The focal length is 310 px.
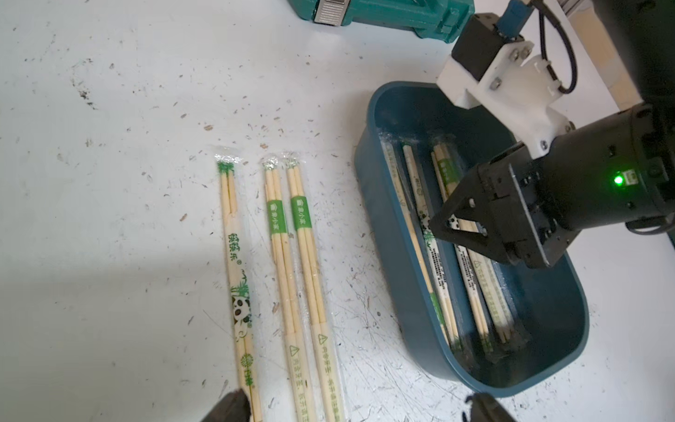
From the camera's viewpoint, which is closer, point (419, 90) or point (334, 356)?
point (334, 356)

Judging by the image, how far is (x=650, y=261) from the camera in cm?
41.6

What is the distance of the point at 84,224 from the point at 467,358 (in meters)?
0.30

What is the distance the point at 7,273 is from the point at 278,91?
0.23 m

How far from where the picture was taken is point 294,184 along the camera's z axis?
0.895 ft

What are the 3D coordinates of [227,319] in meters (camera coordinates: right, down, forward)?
(-0.075, 0.071, 0.218)

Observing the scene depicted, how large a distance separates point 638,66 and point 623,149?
4.4 cm

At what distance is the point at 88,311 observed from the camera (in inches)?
7.72

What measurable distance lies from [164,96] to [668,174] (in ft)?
1.09

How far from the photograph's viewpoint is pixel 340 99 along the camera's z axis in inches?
13.25

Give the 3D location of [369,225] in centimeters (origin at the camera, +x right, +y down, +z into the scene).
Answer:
(3.0, 1.3, 28.4)

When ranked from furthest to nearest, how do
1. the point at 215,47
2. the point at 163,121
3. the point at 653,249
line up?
the point at 653,249, the point at 215,47, the point at 163,121

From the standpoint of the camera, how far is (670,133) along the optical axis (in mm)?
134

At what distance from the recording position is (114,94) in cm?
25.8

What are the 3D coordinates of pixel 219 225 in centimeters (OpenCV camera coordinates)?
(-8.8, 1.1, 24.2)

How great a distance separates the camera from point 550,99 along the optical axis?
19.2 cm

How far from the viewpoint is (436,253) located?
0.943 feet

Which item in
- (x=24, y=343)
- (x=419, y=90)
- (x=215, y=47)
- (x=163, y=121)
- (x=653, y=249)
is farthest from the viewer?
(x=653, y=249)

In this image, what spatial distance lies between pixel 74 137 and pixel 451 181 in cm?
31.8

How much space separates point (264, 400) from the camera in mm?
204

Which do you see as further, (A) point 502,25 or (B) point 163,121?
(B) point 163,121

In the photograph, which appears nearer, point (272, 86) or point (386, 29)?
point (272, 86)

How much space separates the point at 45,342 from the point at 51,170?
10.5cm
